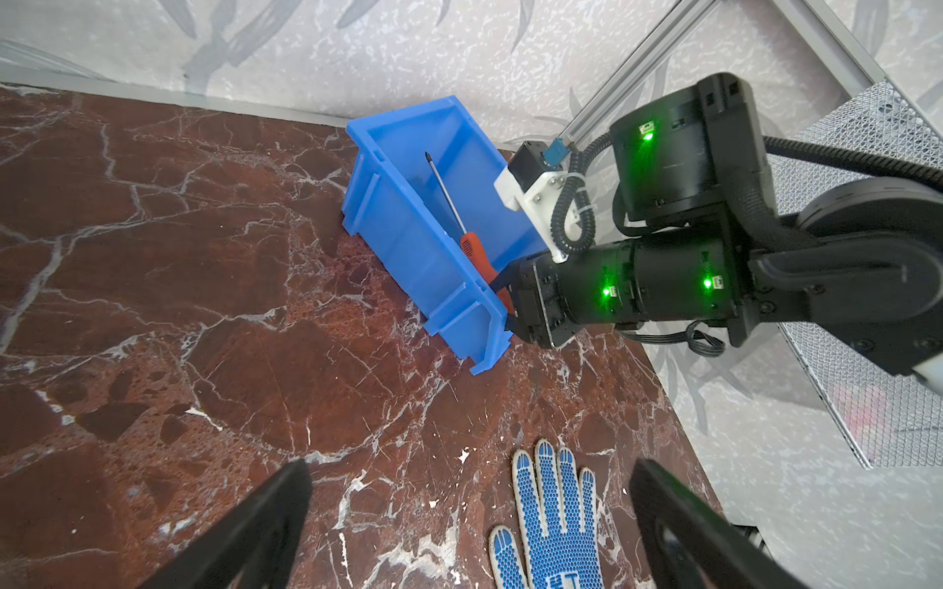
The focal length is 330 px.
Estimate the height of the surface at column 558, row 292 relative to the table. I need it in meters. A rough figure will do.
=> Relative to the table, the height of the surface at column 558, row 292 is 0.16 m.
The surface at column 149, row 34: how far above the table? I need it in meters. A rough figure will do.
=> Measured up from the table, the surface at column 149, row 34 is at 0.03 m.
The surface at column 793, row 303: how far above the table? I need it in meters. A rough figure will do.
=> Relative to the table, the height of the surface at column 793, row 303 is 0.28 m.
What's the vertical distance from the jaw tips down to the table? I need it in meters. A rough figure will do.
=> To bring its tips level with the table, the hand must descend 0.23 m.
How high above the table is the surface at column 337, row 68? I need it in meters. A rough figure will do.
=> The surface at column 337, row 68 is 0.04 m above the table.
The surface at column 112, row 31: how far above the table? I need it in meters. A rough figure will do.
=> Relative to the table, the height of the surface at column 112, row 31 is 0.03 m.
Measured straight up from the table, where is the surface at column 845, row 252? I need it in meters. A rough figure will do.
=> Measured up from the table, the surface at column 845, row 252 is at 0.30 m.
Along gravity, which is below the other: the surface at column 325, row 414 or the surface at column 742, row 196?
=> Of the surface at column 325, row 414 and the surface at column 742, row 196, the surface at column 325, row 414 is lower.
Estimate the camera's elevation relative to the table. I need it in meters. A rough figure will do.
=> The lens's height over the table is 0.32 m.
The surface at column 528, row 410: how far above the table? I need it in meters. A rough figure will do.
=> Measured up from the table, the surface at column 528, row 410 is at 0.00 m.
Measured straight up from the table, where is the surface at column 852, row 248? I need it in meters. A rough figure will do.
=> Relative to the table, the height of the surface at column 852, row 248 is 0.30 m.
